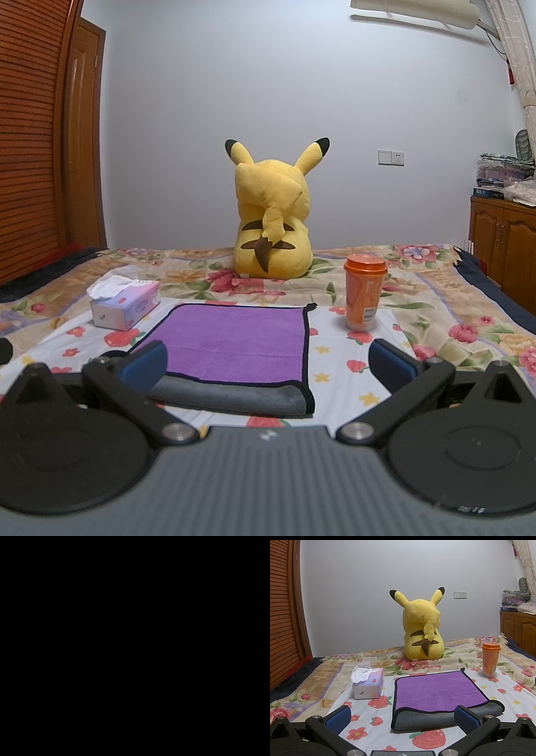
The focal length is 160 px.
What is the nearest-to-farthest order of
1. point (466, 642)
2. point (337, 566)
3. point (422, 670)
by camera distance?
point (422, 670)
point (466, 642)
point (337, 566)

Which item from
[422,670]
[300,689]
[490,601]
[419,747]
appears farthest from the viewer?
[490,601]

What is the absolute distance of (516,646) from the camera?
1002 millimetres

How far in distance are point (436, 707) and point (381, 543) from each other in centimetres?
192.7

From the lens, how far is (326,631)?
185.3cm

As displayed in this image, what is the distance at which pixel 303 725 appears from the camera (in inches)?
3.12

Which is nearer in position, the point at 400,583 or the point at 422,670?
the point at 422,670

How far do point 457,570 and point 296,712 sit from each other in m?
2.061

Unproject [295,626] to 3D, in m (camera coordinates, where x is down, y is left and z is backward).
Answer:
(-0.163, 0.680, -0.849)

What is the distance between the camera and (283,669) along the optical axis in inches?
27.20

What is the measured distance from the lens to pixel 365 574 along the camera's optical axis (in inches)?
67.88

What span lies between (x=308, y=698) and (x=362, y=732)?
33.8cm

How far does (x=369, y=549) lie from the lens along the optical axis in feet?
5.412

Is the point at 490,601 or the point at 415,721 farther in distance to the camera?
the point at 490,601

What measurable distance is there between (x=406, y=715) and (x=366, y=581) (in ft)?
5.706

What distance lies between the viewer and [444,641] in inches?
77.14

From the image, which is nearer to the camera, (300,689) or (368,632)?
(300,689)

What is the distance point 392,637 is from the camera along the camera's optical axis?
1.911 m

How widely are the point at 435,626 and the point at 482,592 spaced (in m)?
1.347

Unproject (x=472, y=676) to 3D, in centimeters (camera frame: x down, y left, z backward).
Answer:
(11.2, -28.4, -60.8)

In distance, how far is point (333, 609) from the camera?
179.2 centimetres

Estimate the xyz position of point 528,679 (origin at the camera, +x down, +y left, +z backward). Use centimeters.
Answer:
(11.5, -54.3, -52.7)

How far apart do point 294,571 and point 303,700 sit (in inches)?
33.31
